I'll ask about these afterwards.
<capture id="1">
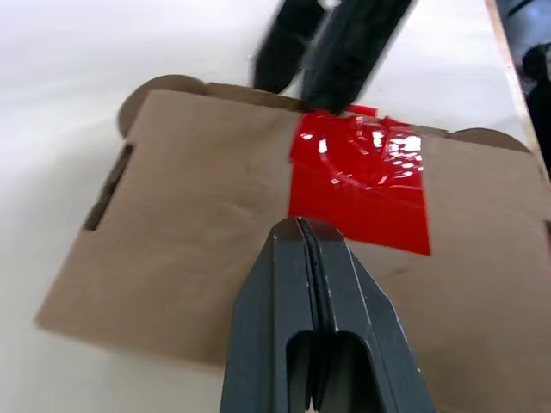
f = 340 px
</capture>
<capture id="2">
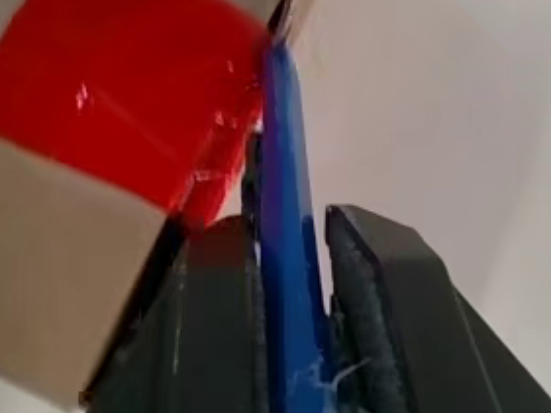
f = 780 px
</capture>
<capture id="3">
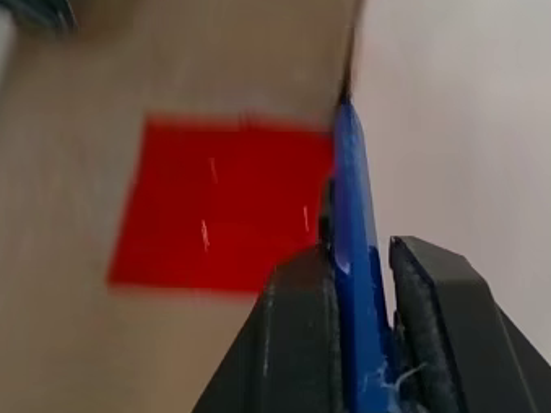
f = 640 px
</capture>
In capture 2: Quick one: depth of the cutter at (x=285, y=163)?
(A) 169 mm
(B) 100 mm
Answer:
B
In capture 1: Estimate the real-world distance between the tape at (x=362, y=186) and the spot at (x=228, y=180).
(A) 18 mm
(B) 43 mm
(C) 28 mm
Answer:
B
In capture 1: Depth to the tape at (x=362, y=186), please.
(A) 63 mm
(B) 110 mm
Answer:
B
